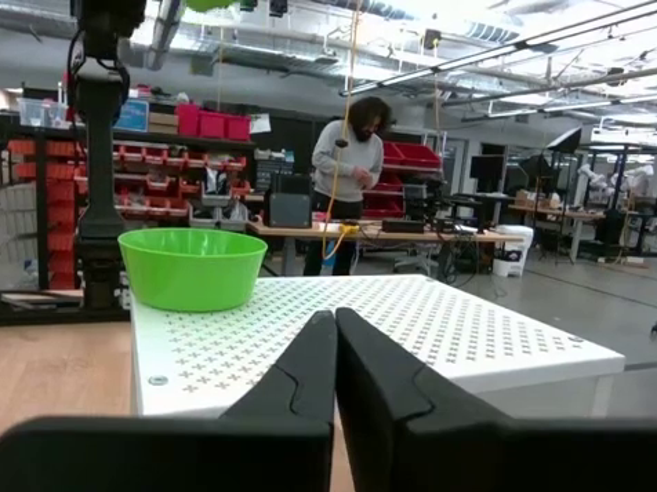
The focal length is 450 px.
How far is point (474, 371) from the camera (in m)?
0.269
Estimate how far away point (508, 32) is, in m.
4.060
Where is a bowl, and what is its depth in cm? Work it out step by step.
Position in the image: (191, 266)
Endpoints: (126, 270), (258, 270)
Span in the image = 258 - 126 = 132 px
Real span: about 10.0 cm
Depth = focal length * real span / span in the image = 450 * 10.0 / 132 = 34.1 cm
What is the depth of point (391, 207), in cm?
464.5
